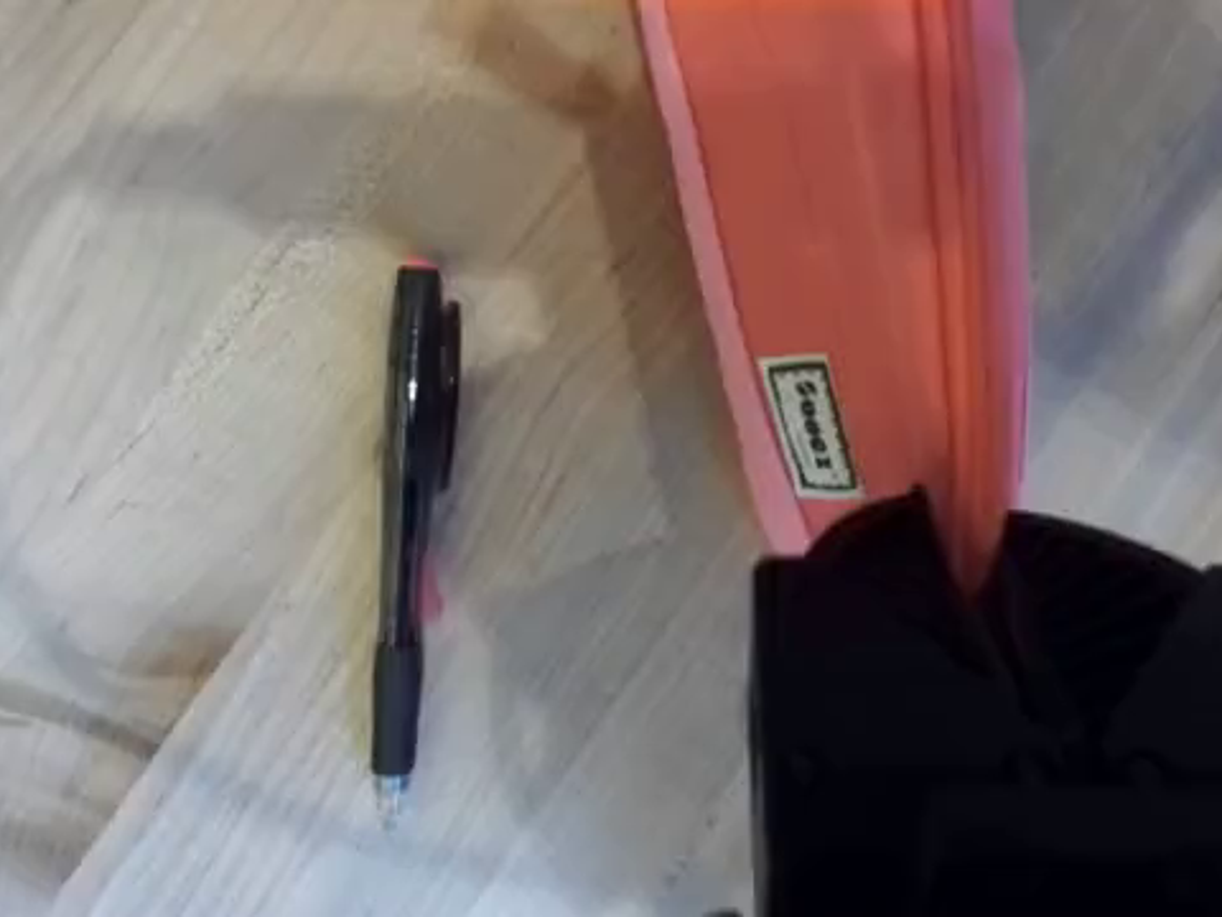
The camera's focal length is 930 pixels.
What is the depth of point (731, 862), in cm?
27.9
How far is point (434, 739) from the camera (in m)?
0.247
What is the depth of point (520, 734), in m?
0.254
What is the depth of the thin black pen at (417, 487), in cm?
23.8
